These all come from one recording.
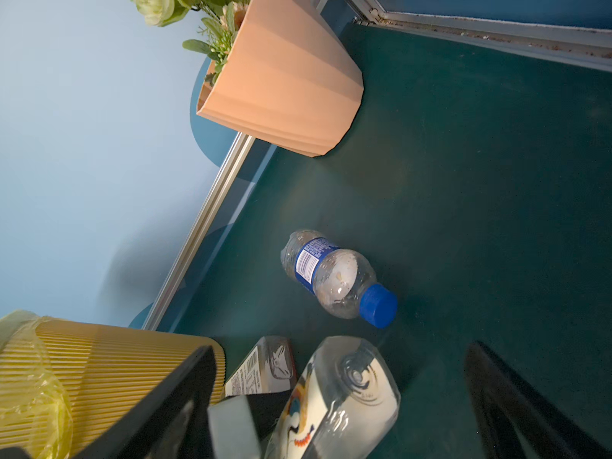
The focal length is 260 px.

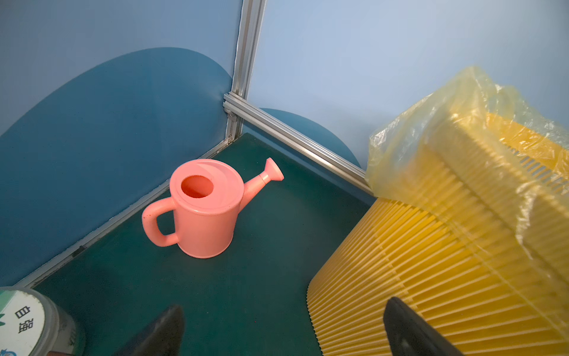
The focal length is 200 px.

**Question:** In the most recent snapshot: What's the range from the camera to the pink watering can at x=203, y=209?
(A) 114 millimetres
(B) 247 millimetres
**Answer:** (B)

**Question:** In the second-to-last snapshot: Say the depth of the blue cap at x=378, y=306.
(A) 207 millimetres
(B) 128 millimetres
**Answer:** (A)

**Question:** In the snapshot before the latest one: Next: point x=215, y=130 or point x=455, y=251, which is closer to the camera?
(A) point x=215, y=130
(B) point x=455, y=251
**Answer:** (B)

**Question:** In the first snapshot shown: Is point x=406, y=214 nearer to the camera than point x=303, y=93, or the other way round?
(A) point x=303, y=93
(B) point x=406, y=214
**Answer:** (B)

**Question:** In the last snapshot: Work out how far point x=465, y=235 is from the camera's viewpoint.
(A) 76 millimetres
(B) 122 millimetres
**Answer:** (B)

